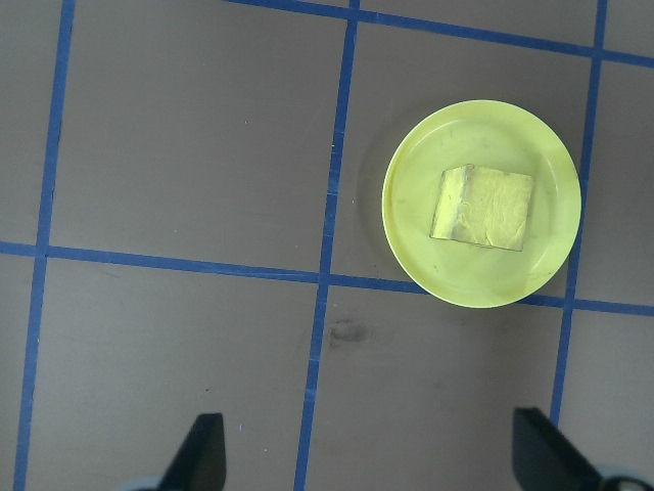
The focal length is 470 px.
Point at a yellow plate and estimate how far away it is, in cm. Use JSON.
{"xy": [428, 267], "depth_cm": 43.3}
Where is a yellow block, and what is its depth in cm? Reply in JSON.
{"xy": [482, 209], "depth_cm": 37.6}
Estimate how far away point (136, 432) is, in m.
0.42
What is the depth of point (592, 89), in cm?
44.6
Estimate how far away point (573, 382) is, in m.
0.46
